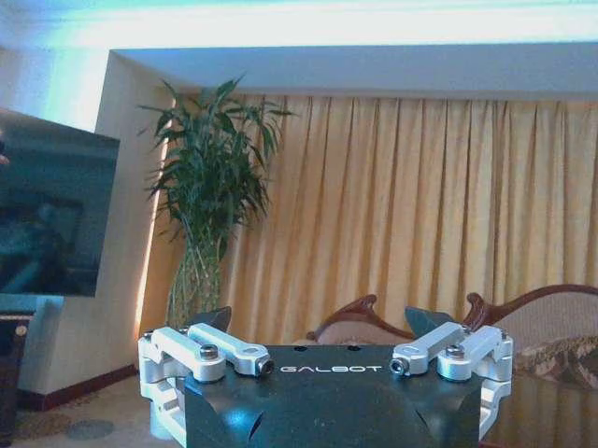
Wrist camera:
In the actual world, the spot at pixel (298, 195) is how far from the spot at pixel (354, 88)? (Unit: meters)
0.88 meters
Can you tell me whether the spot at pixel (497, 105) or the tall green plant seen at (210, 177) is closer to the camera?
the tall green plant seen at (210, 177)
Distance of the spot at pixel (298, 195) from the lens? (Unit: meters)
2.82 meters
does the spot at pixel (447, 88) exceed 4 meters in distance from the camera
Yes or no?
no
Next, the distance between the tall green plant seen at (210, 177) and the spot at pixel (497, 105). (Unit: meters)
2.08 meters
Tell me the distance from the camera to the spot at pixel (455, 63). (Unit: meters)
2.12 meters
